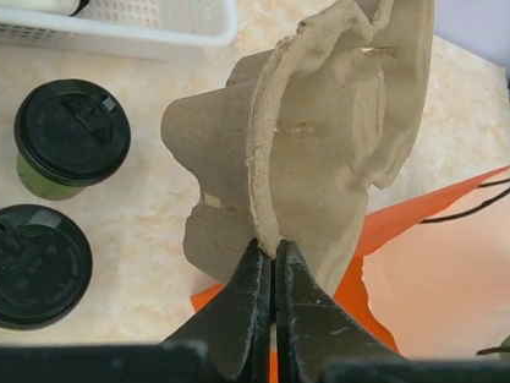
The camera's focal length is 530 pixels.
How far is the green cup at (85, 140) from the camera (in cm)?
39.6
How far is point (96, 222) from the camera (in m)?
0.52
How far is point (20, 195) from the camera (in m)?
0.49
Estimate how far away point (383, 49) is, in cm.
22.3
